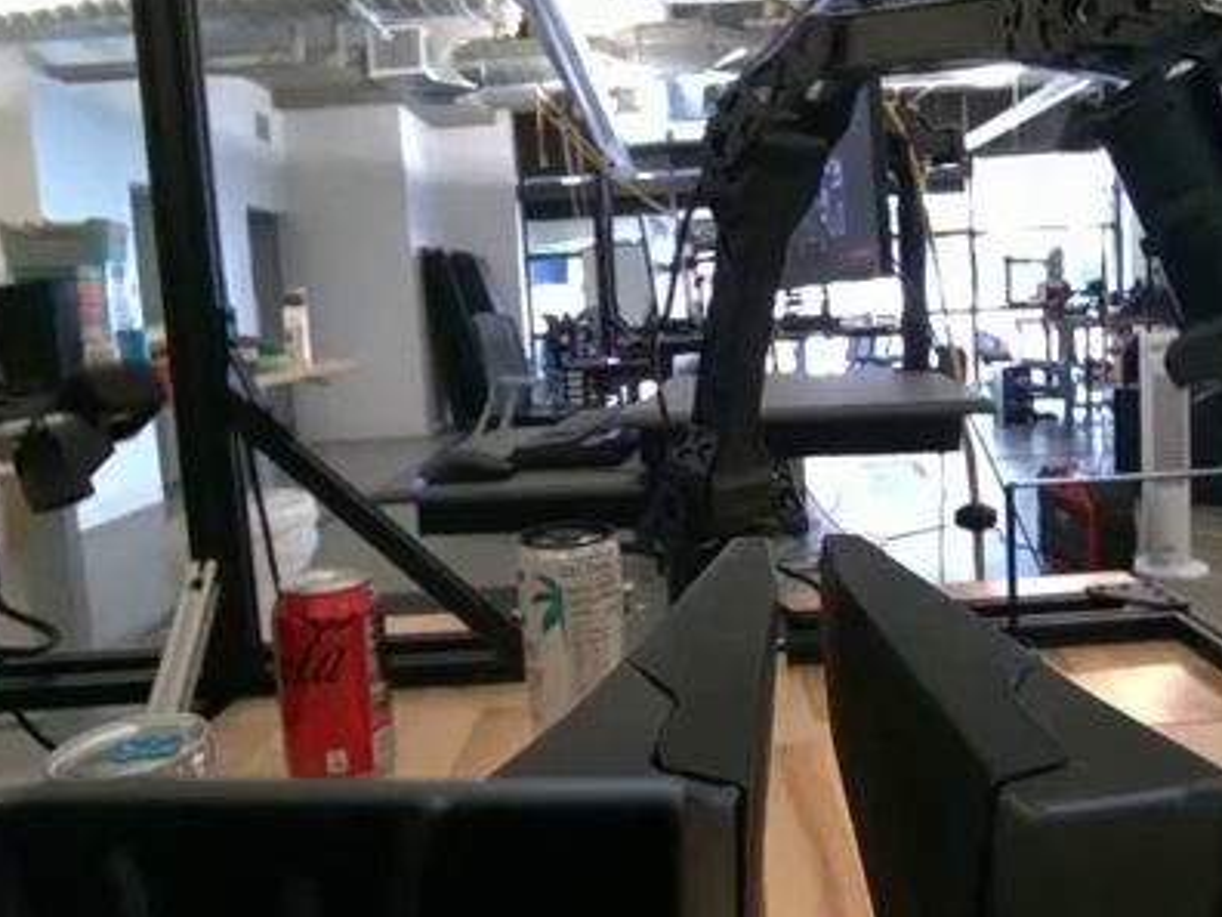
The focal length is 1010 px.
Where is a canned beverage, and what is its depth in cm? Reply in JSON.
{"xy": [331, 677], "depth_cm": 58.3}
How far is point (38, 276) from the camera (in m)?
2.250
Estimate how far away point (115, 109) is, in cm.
497.0
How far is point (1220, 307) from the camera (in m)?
0.449
